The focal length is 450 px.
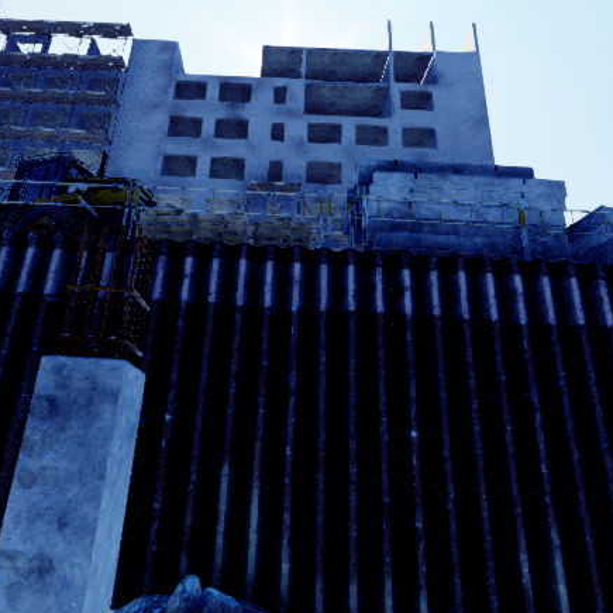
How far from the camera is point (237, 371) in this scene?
25.0ft

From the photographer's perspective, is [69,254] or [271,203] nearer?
[69,254]

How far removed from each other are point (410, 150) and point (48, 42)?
114ft

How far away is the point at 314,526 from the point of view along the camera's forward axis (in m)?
7.01

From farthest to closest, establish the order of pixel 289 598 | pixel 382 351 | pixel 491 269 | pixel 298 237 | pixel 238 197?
pixel 238 197 > pixel 298 237 > pixel 491 269 > pixel 382 351 > pixel 289 598

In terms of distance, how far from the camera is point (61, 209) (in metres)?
10.5

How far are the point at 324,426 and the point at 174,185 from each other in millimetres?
32476

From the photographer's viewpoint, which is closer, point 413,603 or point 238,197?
point 413,603

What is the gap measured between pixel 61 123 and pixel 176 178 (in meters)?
14.1

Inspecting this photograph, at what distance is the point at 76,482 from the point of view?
2.85m

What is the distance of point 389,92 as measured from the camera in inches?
1621

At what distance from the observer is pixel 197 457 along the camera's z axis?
712 centimetres

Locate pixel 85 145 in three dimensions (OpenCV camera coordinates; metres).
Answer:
(-18.82, -13.69, 35.98)

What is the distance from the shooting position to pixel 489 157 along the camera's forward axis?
39.0 m

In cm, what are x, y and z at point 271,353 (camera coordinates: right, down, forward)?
(-64, 79, 783)

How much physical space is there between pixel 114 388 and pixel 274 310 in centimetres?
510

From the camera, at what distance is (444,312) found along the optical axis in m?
8.43

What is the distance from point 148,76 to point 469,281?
40.3 m

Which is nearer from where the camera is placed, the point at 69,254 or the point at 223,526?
the point at 223,526

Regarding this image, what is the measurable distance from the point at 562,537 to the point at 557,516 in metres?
0.31

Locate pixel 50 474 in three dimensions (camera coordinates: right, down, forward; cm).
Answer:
(-170, 110, 285)

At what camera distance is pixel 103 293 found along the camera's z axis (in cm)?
780

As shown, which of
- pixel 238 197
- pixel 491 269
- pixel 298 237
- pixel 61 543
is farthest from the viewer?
pixel 238 197
